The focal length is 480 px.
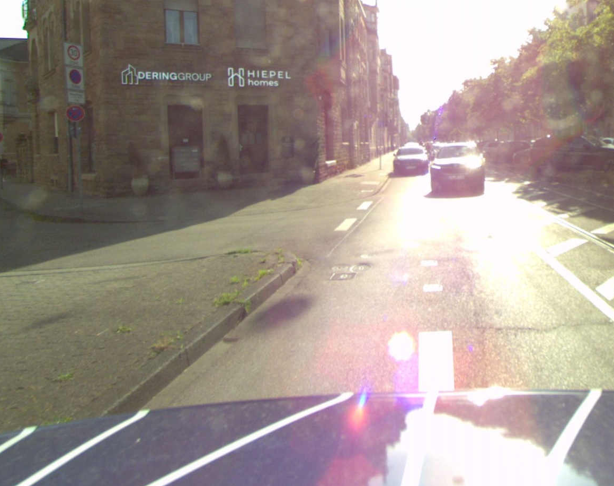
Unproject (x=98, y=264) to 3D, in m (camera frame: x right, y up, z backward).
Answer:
(-3.02, -0.22, -8.68)

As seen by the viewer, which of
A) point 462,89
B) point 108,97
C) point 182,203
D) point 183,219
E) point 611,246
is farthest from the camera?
point 462,89

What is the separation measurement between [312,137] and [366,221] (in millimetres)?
8838

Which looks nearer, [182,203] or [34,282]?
[34,282]

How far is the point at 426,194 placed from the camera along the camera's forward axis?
1534 centimetres

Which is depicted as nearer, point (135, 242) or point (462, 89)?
point (135, 242)

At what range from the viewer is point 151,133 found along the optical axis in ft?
58.1

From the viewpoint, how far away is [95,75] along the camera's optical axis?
17.6 meters

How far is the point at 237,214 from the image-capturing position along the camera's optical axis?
1393cm

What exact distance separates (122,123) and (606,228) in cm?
1528

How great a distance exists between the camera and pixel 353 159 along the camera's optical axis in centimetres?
2865

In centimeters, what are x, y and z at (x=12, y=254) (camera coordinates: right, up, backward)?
(-488, -4, -1019)

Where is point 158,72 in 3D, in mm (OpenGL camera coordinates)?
(-4873, 5809, -17364)

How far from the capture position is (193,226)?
12.5 meters

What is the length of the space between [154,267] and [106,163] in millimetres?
10833

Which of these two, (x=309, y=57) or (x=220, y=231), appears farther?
(x=309, y=57)

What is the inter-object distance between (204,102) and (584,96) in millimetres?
13412

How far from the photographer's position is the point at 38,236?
1257 cm

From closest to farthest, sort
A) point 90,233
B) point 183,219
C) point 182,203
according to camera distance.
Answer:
point 90,233 < point 183,219 < point 182,203

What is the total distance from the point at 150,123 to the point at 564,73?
46.5 feet

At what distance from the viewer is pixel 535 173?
19.4 metres

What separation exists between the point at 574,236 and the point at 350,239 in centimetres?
396

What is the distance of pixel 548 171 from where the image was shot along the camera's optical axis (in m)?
18.6
